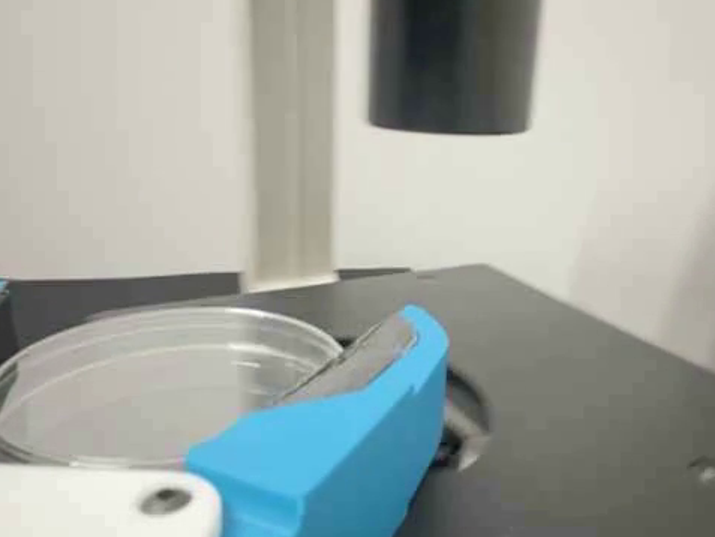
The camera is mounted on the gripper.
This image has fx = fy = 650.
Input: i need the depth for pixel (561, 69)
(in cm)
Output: ~37.9 centimetres
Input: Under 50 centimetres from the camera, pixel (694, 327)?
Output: yes
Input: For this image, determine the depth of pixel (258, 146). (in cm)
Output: ~27.2 centimetres
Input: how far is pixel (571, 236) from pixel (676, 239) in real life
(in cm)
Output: ~8.2 centimetres
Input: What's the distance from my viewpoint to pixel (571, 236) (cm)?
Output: ~39.3 centimetres
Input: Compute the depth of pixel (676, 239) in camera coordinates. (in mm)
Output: ~315 millimetres
